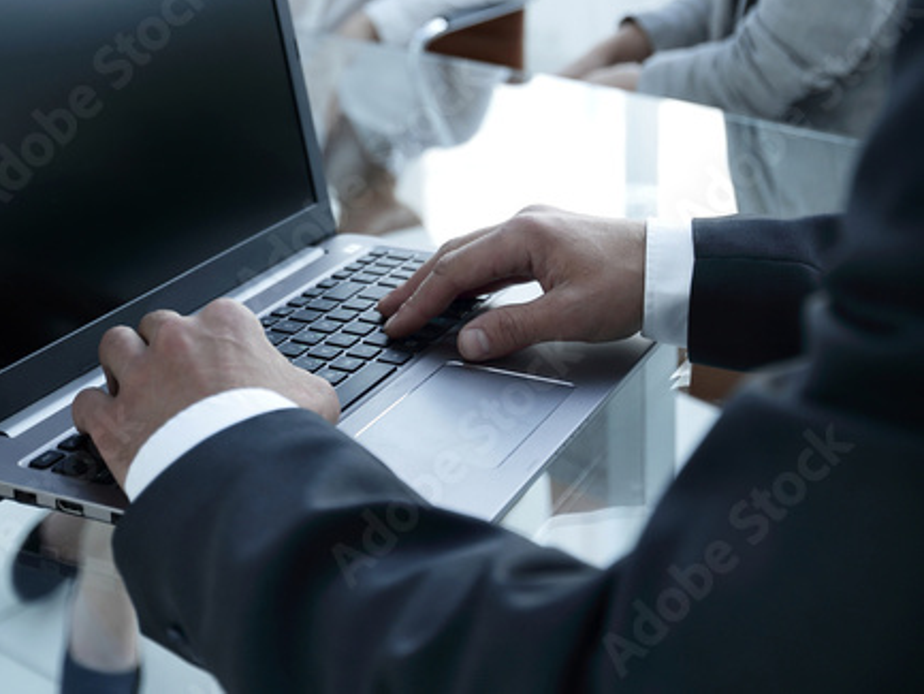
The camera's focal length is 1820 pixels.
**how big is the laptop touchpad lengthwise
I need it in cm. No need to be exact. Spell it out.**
twelve centimetres

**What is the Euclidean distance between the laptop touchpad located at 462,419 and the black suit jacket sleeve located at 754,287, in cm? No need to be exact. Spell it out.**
twenty-one centimetres

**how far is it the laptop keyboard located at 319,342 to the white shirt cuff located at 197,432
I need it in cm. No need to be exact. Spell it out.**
twenty-seven centimetres

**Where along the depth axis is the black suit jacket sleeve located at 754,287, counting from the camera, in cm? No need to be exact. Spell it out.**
one hundred eleven centimetres

